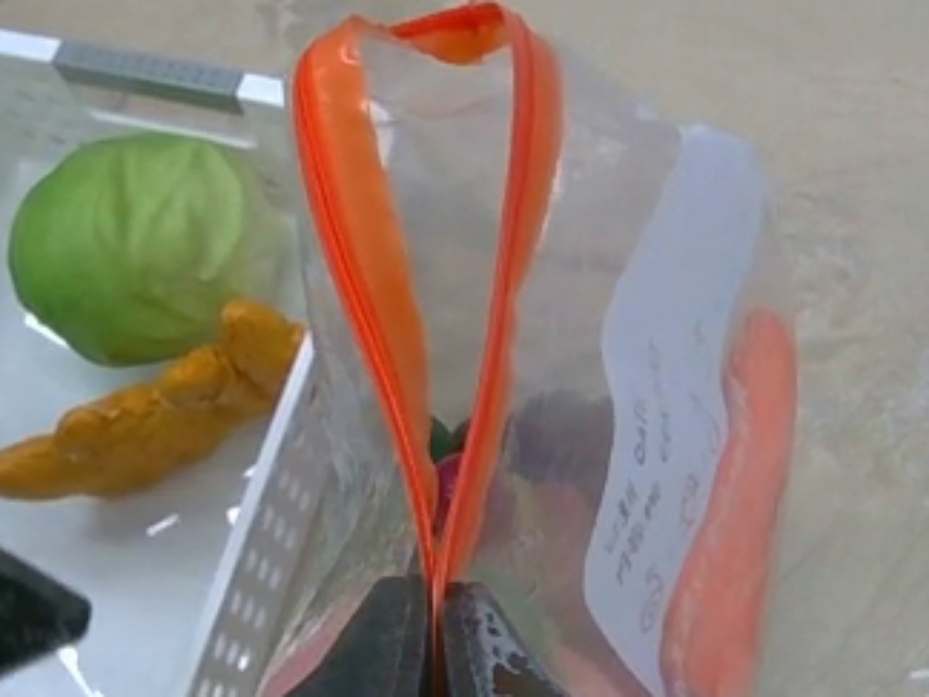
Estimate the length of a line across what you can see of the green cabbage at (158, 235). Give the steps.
True size ≈ 9.3 cm
Edge pixels: (28, 309), (256, 181)
Size in the image = √((256 − 28)² + (309 − 181)²) = 261 px
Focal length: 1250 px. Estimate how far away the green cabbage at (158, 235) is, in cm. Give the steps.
Distance = focal length × true size / size in the image = 1250 × 9.3 / 261 = 44.5 cm
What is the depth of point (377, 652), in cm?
11.1
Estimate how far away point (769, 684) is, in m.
0.422
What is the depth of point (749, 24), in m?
0.532
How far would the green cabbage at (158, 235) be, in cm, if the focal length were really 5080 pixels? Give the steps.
Distance = focal length × true size / size in the image = 5080 × 9.3 / 261 = 181.0 cm
